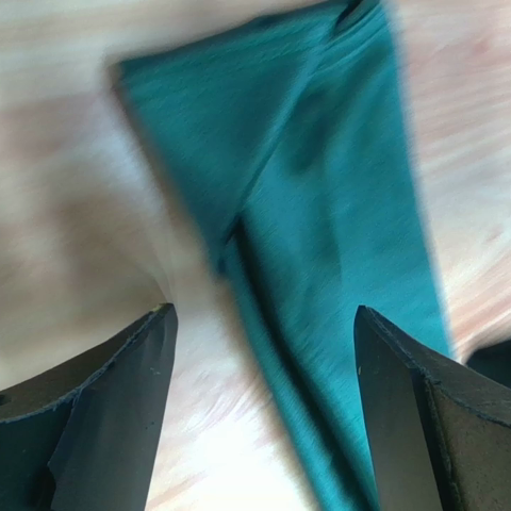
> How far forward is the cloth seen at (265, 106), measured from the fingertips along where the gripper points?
Around 5.2cm
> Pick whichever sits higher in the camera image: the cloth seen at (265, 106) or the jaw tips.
The cloth seen at (265, 106)
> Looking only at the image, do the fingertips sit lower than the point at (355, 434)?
No
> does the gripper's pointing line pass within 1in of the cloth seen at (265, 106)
No
